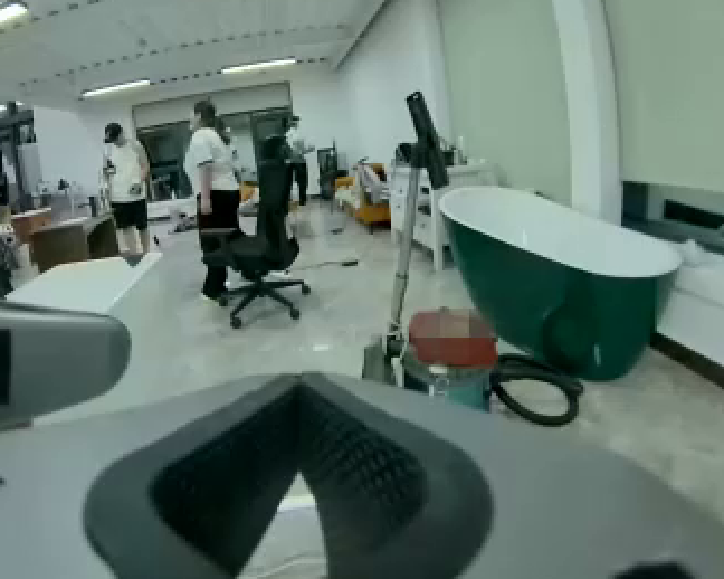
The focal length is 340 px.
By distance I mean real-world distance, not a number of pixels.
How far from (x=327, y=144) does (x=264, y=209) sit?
3450 mm

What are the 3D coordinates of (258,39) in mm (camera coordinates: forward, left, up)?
(3772, 1401, 3517)

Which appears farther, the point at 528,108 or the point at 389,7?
the point at 389,7

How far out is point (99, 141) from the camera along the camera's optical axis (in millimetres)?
3849

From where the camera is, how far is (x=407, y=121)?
3492 millimetres

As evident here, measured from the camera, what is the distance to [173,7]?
2.420 meters

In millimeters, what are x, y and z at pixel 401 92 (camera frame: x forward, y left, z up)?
(3422, -510, 2186)

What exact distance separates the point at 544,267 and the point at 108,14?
4.069m

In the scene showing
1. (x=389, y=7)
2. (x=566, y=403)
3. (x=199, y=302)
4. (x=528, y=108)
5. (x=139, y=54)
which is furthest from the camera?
(x=139, y=54)

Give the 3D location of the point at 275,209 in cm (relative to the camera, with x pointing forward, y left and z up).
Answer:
(188.9, 49.9, 46.1)

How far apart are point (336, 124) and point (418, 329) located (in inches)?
179.76

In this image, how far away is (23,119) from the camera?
3.215 m

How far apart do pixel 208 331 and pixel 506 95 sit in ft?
8.689

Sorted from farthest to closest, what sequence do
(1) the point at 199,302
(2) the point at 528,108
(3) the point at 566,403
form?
(1) the point at 199,302
(2) the point at 528,108
(3) the point at 566,403

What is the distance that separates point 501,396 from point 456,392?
28.7 centimetres

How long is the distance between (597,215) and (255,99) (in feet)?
14.844

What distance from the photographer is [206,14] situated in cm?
275.6

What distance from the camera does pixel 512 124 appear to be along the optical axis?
223.0cm

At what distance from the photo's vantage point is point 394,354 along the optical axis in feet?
3.711

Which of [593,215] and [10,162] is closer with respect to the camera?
[593,215]

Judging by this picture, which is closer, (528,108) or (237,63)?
(528,108)

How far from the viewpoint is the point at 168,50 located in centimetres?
349.0

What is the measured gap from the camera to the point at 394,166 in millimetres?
2940
